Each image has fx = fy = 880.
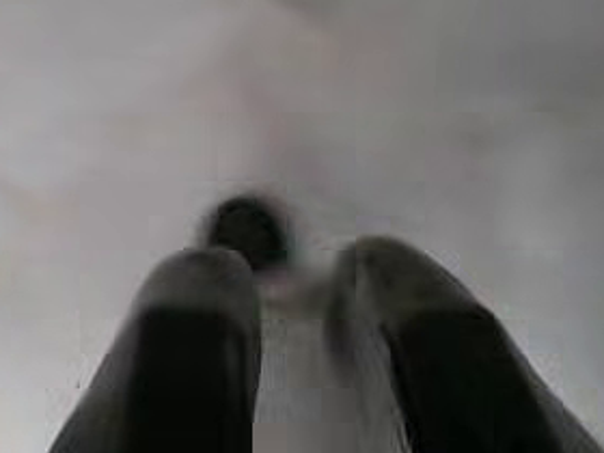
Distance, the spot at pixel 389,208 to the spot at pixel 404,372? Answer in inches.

It's about 22.7 inches.

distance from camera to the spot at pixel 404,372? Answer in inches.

The depth is 2.8 inches.

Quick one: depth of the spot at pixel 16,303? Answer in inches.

That's 25.0 inches.

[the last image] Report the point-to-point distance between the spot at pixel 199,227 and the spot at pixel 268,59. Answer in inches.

It comes to 5.2 inches.

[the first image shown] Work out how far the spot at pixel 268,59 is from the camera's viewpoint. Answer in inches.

Roughly 25.0 inches from the viewpoint.

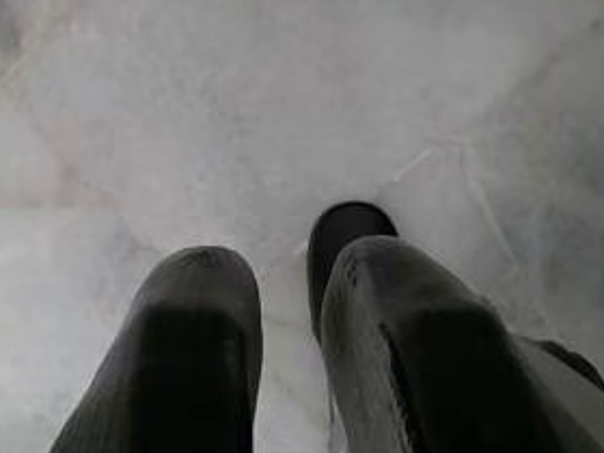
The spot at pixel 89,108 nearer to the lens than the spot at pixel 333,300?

no

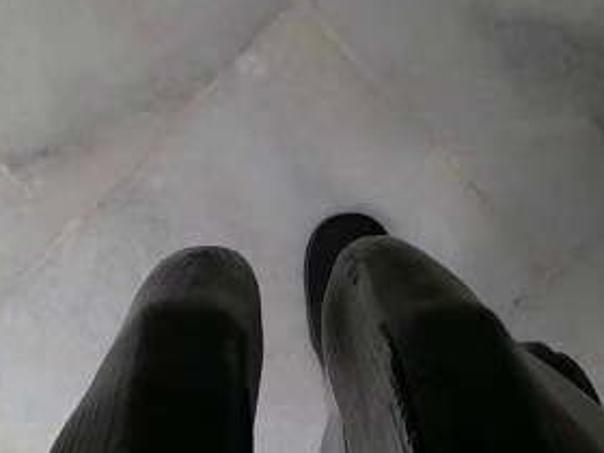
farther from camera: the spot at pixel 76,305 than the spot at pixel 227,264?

yes

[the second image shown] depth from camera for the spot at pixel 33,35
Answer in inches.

Estimated at 25.9 inches.

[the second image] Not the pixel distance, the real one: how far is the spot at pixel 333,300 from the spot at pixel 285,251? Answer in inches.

Just about 22.2 inches.

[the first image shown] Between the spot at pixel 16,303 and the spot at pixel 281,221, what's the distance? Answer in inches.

Close to 8.1 inches.

